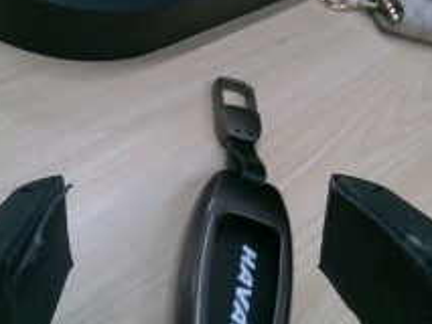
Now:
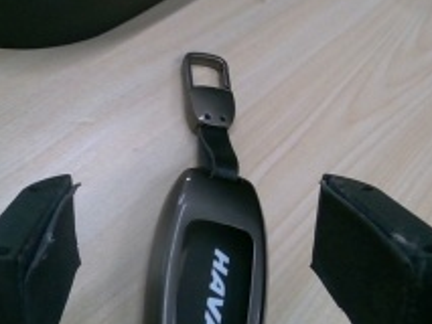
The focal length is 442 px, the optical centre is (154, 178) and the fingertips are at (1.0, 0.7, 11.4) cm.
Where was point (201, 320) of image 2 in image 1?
[230, 307]
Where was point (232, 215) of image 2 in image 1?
[261, 212]
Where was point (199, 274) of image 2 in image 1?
[229, 265]
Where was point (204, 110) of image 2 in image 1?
[233, 125]
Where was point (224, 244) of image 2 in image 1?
[252, 240]
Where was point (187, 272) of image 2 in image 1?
[218, 262]
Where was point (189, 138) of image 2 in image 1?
[219, 150]
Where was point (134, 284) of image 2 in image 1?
[166, 271]
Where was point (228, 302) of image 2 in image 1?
[256, 293]
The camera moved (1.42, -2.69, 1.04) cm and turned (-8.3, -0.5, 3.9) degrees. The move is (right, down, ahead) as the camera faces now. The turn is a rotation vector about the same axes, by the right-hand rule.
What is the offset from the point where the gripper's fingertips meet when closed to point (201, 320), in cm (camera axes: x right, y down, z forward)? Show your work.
In image 1: (230, 307)
Lens distortion: small
Without the rotation = (230, 307) rotated by (8.3, 0.5, -3.9) degrees = (238, 235)
Disparity in y = 235 - 320 = -85 px
Pixels from centre = 235 - 178 = 57 px
Depth = (focal length * move down - pixels from centre * move ahead) / disparity = (442 * (-2.69) - 57 * 1.04) / (-85) = (-1188.98 - 59.28) / (-85) = -1248.26 / (-85) = 14.7 cm
Right of the camera = (x - centre x) * depth / focal length = (201 - 154) * 14.7 / 442 = 1.6 cm
Down from the camera = (y - centre y) * depth / focal length = (320 - 178) * 14.7 / 442 = 4.7 cm
From the fingertips = (right, down, depth) - fingertips = (1.6, 4.7, 14.7) - (1.0, 0.7, 11.4) = (0.6, 4.0, 3.3) cm
Is that point where the fingertips would close? no
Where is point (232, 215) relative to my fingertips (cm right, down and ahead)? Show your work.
In image 1: (261, 212)
Lens distortion: small
Without the rotation = (261, 212) rotated by (8.3, 0.5, -3.9) degrees = (265, 140)
Disparity in y = 140 - 215 = -75 px
Pixels from centre = 140 - 178 = -38 px
Depth = (focal length * move down - pixels from centre * move ahead) / disparity = (442 * (-2.69) - (-38) * 1.04) / (-75) = (-1188.98 - (-39.52)) / (-75) = -1149.46 / (-75) = 15.3 cm
Right of the camera = (x - centre x) * depth / focal length = (232 - 154) * 15.3 / 442 = 2.7 cm
Down from the camera = (y - centre y) * depth / focal length = (215 - 178) * 15.3 / 442 = 1.3 cm
From the fingertips = (right, down, depth) - fingertips = (2.7, 1.3, 15.3) - (1.0, 0.7, 11.4) = (1.7, 0.6, 3.9) cm
Is that point where the fingertips would close? no
